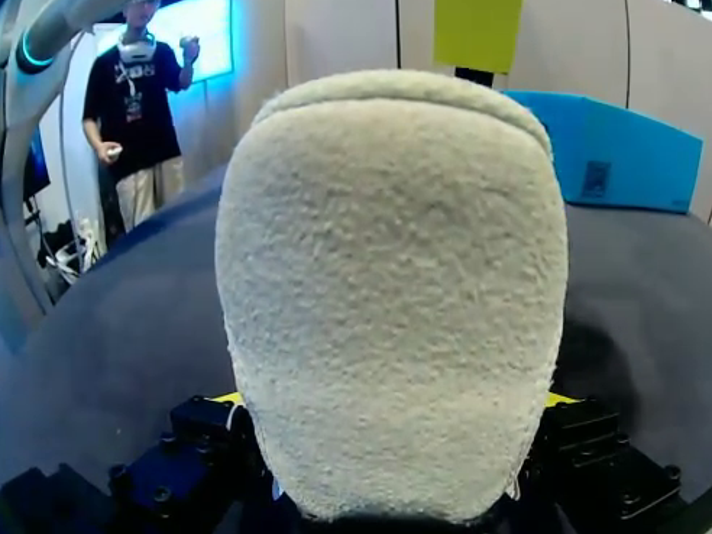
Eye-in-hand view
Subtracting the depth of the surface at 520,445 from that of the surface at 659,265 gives 129 mm.
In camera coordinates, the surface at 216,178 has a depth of 583 mm.
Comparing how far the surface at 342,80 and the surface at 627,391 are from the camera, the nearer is the surface at 342,80.
